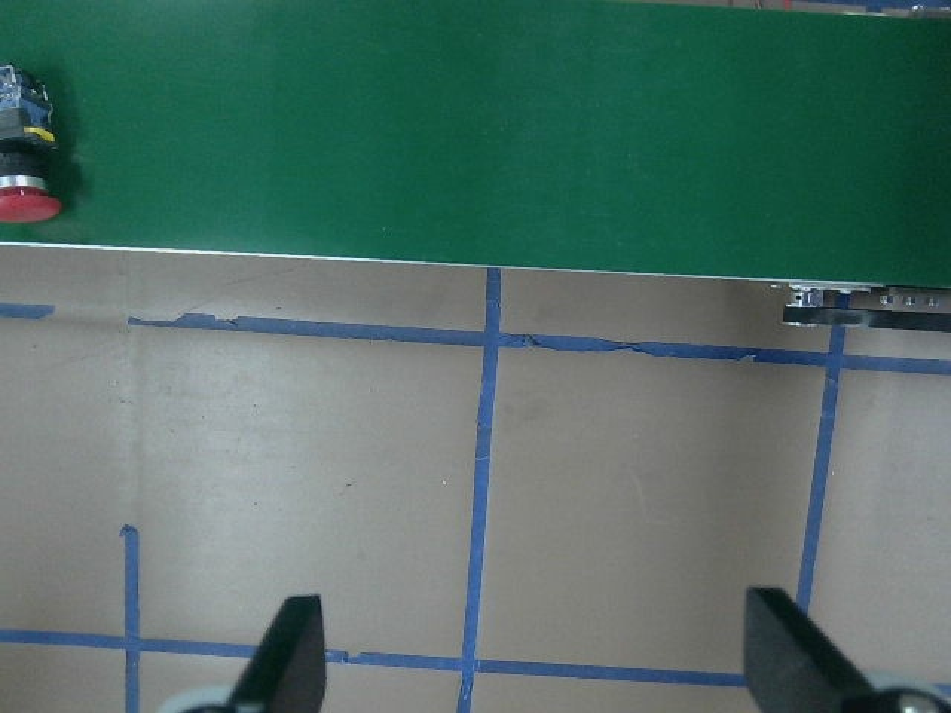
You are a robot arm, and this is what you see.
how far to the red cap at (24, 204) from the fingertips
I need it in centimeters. Right now, the red cap at (24, 204) is 36.4 cm from the gripper tips.
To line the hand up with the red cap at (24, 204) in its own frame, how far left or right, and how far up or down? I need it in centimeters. To center the red cap at (24, 204) on the tool axis, the gripper moves 25.9 cm left and 11.6 cm up.
